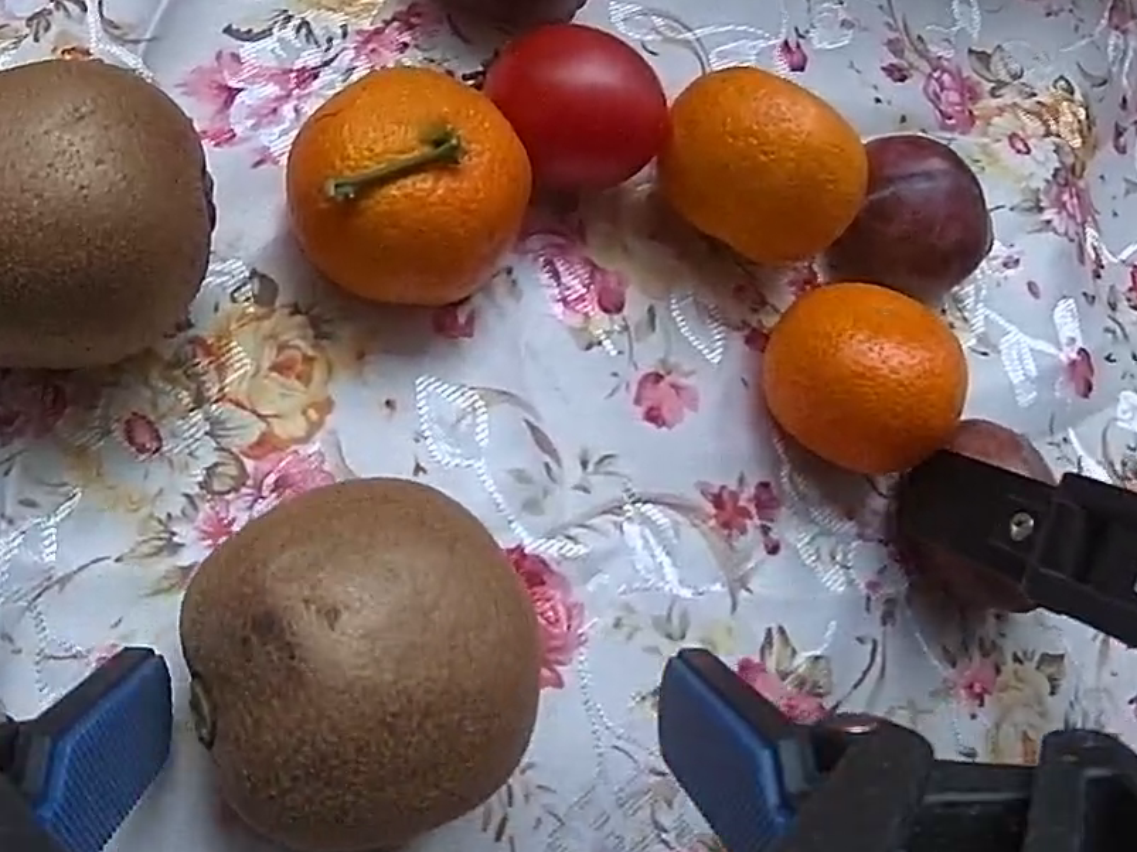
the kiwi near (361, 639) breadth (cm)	4.8
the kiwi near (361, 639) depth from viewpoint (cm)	12.7
